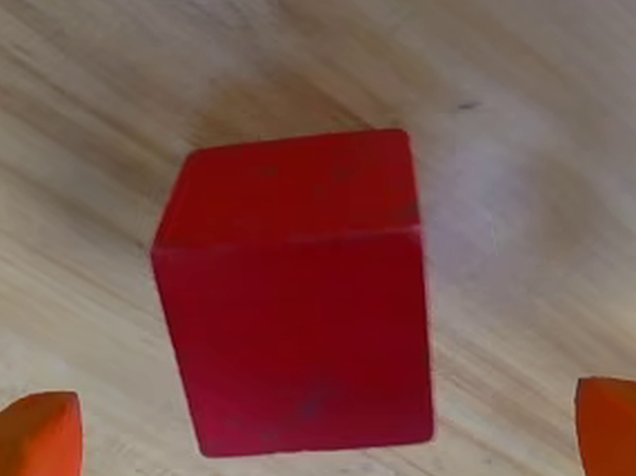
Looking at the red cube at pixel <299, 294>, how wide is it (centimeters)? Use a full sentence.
The red cube at pixel <299, 294> has a width of 3.8 cm.
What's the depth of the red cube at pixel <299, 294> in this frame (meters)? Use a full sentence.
The distance between the lens and the red cube at pixel <299, 294> is 0.127 m.
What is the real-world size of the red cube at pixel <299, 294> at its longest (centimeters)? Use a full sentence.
Physically, the red cube at pixel <299, 294> is about 5.4 cm in length.
